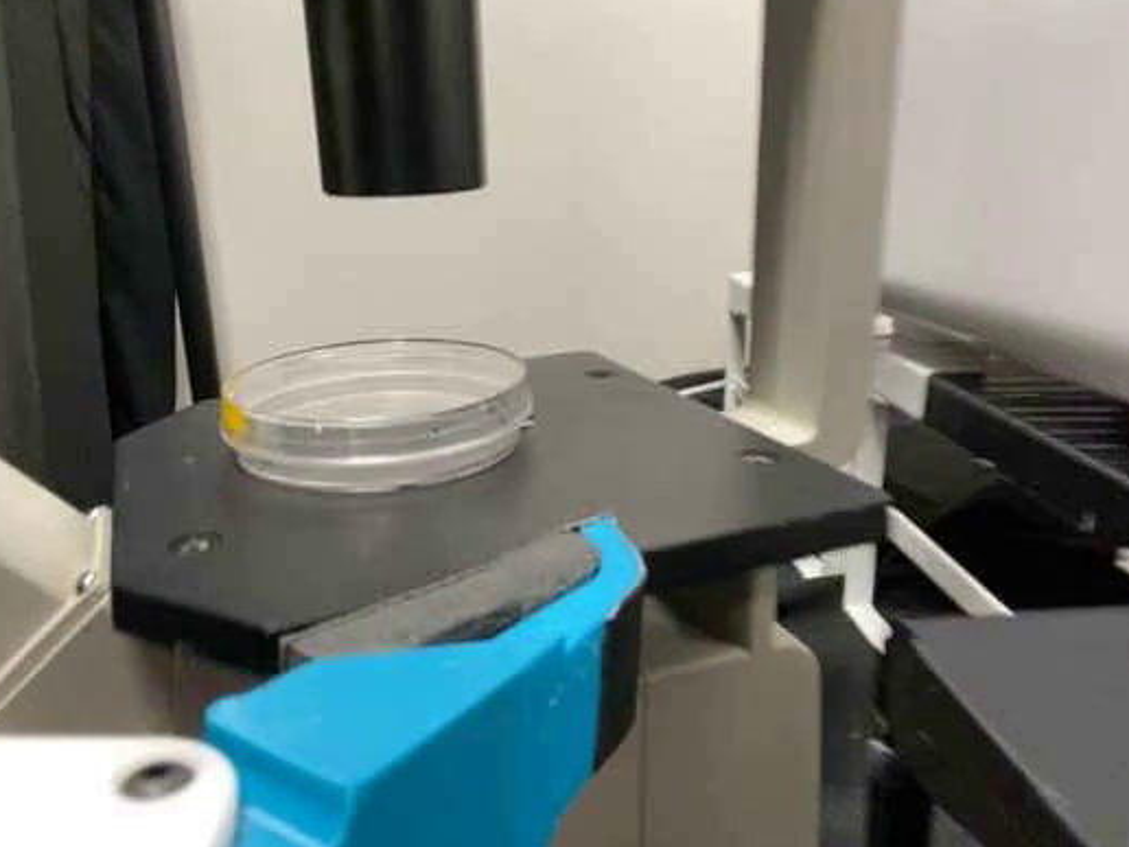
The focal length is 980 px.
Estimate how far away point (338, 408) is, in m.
0.291
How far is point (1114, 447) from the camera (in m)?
0.338
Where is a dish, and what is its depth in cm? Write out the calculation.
Location: (375, 451)
Edge pixels: (219, 425), (532, 406)
Span in pixels = √((532 − 219)² + (425 − 406)²) = 314 px
Physical span ≈ 9.1 cm
Distance from the camera = focal length × physical span ÷ span in pixels = 980 × 9.1 ÷ 314 = 28.4 cm
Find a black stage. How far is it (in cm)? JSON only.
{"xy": [672, 478], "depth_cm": 26.2}
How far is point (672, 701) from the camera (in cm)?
28.0
